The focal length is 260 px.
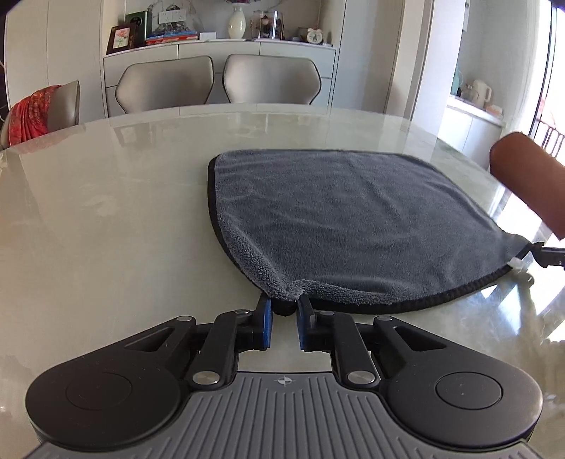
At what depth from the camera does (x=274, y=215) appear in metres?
0.236

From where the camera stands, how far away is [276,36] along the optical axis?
3.709ft

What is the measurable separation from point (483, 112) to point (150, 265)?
206.0cm

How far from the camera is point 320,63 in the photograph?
111.7 cm

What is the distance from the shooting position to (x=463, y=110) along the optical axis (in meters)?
1.247

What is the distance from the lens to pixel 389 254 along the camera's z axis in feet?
0.697

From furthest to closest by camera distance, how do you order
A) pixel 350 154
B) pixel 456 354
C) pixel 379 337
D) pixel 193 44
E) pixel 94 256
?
pixel 193 44 > pixel 350 154 > pixel 94 256 > pixel 379 337 > pixel 456 354

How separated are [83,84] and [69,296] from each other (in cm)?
134.7

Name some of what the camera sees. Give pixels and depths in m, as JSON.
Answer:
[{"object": "dark grey towel", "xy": [353, 219], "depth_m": 0.242}, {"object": "marble table", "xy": [105, 230], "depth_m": 0.205}]

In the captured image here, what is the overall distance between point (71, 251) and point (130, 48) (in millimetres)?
1290

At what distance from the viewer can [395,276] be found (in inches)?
7.61

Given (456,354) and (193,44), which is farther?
(193,44)

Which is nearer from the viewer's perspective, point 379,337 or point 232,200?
point 379,337

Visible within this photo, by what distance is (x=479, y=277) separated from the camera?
19.8 cm

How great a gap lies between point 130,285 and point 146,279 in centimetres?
1.3

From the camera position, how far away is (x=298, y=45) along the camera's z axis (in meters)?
1.036

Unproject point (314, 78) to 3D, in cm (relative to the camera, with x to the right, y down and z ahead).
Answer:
(13.9, -71.4, 100.7)

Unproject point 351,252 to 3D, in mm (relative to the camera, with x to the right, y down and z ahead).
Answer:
(55, 12, 208)
